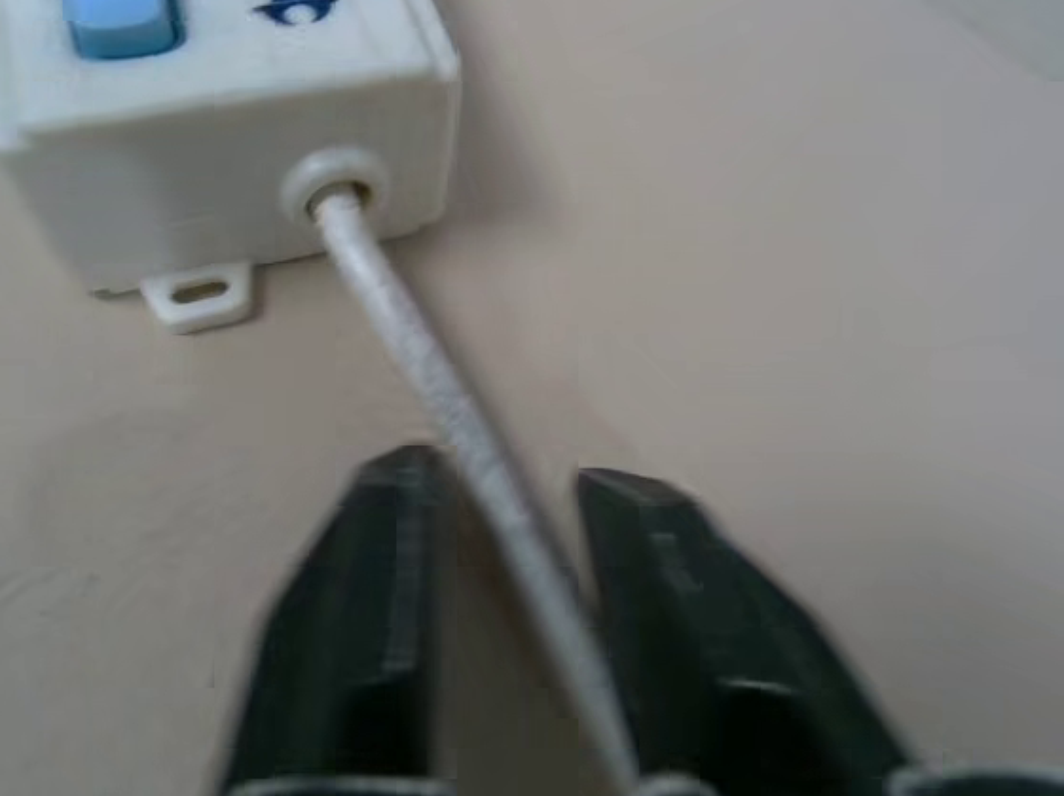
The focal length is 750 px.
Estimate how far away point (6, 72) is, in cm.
10.0
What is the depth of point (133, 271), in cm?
12.0
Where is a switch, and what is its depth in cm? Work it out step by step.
Position in the image: (118, 2)
Endpoints: (63, 10), (175, 10)
Size in the image = 175 - 63 = 112 px
True size ≈ 1.5 cm
Distance = focal length * true size / size in the image = 750 * 1.5 / 112 = 10.0 cm
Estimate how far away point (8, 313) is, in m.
0.123
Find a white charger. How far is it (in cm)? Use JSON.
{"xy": [173, 103], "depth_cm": 10.1}
